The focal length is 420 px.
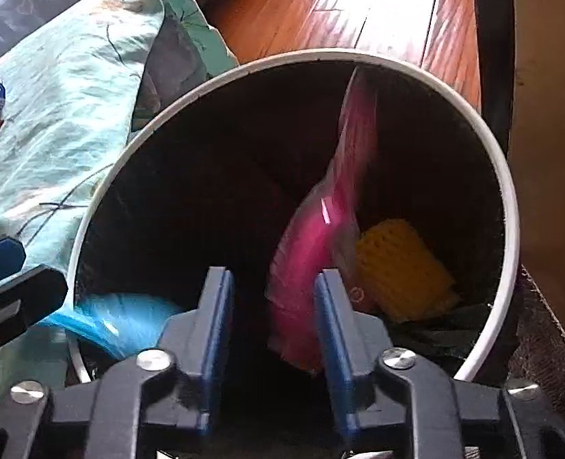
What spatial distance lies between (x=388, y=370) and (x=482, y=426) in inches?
0.92

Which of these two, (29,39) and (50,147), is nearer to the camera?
(50,147)

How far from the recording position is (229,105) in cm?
22.9

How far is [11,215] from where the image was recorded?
20.0 cm

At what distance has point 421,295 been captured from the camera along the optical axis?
258mm

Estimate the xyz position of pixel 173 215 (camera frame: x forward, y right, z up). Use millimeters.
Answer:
(240, -63, 8)

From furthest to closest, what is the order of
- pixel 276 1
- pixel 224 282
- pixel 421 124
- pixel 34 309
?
1. pixel 276 1
2. pixel 421 124
3. pixel 34 309
4. pixel 224 282

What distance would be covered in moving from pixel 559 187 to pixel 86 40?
385 millimetres

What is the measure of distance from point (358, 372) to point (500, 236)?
3.31 inches

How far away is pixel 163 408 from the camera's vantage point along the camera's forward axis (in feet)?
0.241

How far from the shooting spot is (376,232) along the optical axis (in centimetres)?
27.4

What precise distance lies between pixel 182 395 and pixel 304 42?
1015 millimetres

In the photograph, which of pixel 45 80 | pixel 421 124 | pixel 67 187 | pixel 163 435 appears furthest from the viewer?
pixel 45 80

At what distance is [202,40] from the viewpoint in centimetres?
48.8

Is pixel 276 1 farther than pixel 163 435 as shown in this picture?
Yes

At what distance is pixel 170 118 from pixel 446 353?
0.597 ft

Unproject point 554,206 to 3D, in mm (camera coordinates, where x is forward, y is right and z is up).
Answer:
(276, 209, 11)

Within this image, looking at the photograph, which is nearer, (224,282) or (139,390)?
(139,390)

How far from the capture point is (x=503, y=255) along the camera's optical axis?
0.126m

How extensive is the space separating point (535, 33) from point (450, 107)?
6.9 centimetres

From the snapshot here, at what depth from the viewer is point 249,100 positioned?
228 millimetres

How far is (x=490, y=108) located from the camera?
0.236m

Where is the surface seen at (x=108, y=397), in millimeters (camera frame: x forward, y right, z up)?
(70, -32, -32)
